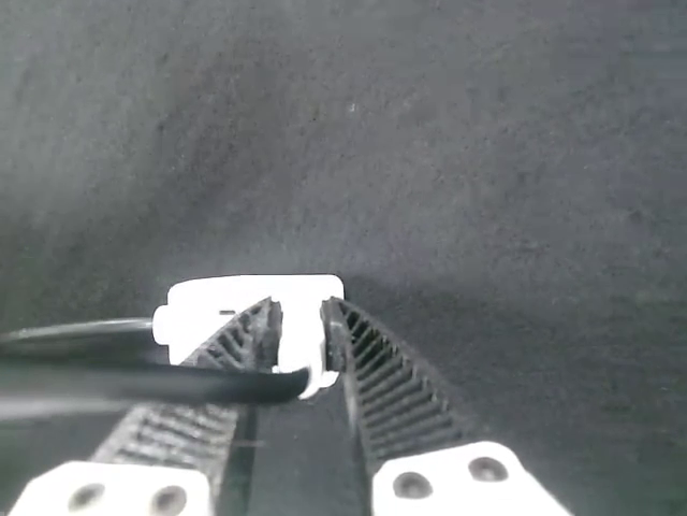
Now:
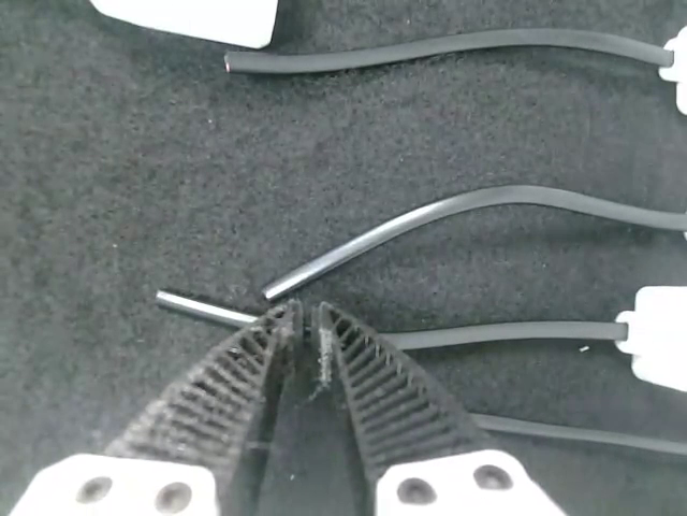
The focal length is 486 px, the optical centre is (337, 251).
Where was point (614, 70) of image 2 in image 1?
out of view
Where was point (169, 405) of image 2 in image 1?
on the gripper
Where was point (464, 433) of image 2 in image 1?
on the gripper
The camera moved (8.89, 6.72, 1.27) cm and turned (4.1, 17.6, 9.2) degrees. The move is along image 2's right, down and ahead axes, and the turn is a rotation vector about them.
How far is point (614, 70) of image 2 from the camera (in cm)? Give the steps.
Match in image 1: out of view, so can't triangulate
Estimated depth ≈ 15.7 cm
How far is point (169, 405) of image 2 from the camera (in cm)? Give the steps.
Match in image 1: it moves with the camera, so can't triangulate
Estimated depth ≈ 9.1 cm
